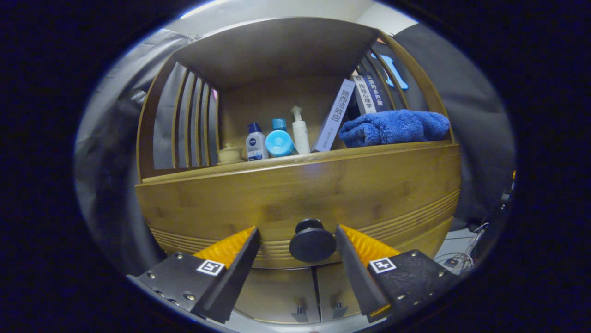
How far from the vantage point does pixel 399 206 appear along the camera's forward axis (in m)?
0.154

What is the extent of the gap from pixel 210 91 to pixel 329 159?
20.30 inches

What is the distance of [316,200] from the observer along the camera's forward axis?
0.486 ft

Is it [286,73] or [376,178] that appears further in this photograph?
[286,73]

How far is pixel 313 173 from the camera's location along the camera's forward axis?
14.5 centimetres

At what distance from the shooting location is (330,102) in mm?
503

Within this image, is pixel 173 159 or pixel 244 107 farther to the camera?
pixel 244 107

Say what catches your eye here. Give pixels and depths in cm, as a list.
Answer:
- countertop (296, 160): 15.0 cm
- folded blue towel (395, 126): 15.9 cm
- round blue bottle (279, 141): 16.9 cm
- white-and-blue bottle (256, 142): 41.0 cm
- white pump bottle (300, 132): 44.6 cm
- small lidded cup (229, 154): 40.1 cm

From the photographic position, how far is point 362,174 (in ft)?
0.481

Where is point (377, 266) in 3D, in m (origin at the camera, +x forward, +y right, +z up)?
(0.062, 0.046, -0.062)

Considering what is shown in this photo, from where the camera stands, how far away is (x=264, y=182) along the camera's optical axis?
0.144 meters

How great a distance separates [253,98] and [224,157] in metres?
0.291

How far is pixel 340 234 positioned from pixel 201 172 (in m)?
0.167

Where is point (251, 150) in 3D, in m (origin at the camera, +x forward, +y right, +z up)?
(0.417, -0.134, 0.075)

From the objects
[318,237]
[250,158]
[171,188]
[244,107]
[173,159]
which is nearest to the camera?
[318,237]

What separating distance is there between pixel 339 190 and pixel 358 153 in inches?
1.92

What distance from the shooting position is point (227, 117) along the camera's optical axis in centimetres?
48.7

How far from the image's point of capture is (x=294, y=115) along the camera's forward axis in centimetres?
45.6
